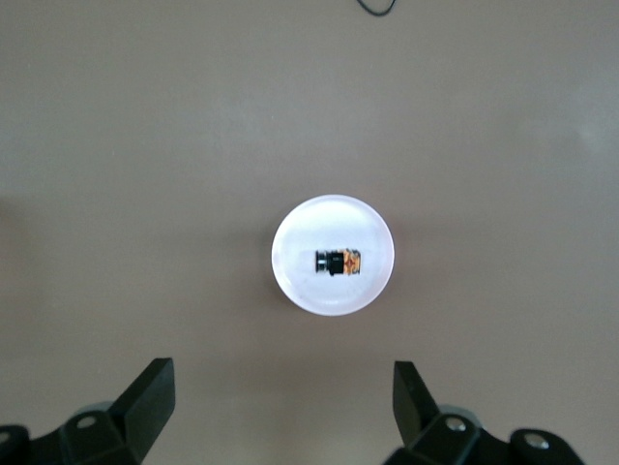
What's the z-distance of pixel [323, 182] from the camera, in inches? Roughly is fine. 22in.
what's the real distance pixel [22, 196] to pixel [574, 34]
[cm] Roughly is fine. 85cm.
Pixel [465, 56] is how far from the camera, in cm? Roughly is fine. 54cm.
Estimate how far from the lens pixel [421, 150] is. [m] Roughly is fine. 0.56m.
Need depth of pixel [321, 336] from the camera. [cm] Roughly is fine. 61cm.
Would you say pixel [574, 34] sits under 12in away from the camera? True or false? False.
